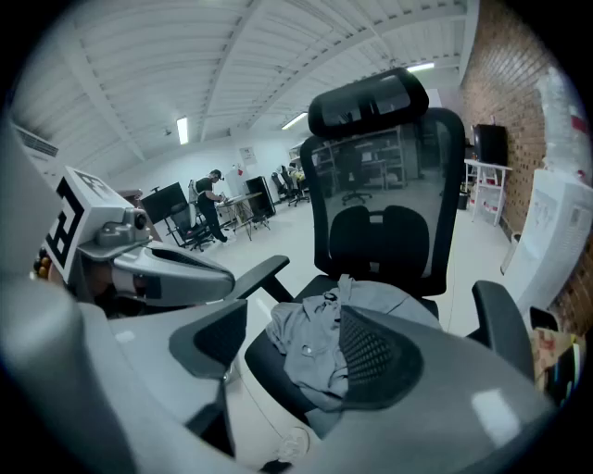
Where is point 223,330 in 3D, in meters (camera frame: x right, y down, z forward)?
(-0.036, 0.050, 0.057)

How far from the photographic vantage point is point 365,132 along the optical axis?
0.289m

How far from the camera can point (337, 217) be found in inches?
16.90

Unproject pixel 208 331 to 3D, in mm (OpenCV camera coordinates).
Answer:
(-38, 45, 48)

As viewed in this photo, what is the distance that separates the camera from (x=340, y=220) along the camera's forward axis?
0.427m

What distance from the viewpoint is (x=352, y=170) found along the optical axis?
35.2 cm

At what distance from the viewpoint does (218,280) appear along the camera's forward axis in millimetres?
104

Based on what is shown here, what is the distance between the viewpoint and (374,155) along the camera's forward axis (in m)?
0.302

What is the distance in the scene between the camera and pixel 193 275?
89mm

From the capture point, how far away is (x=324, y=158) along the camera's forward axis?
1.265 ft

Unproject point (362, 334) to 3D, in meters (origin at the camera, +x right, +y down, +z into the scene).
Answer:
(0.035, 0.055, 0.059)

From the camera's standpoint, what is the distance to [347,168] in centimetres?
35.7
